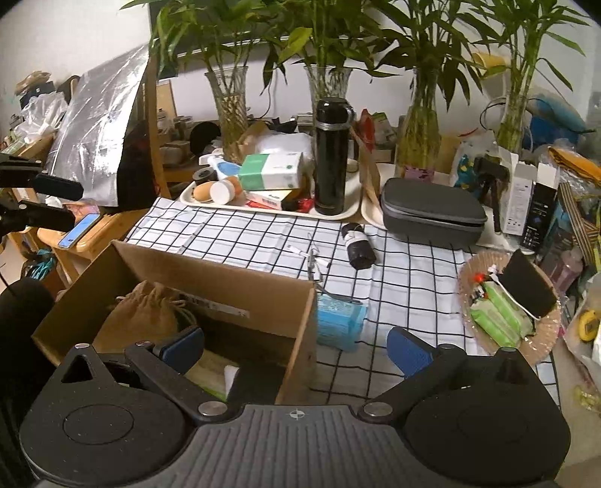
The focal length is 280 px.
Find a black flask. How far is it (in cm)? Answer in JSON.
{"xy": [334, 116], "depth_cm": 44.1}
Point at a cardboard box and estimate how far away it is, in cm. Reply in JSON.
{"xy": [270, 312], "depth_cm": 27.3}
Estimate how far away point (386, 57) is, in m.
0.42
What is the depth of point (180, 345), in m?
0.10
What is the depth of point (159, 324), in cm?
26.4
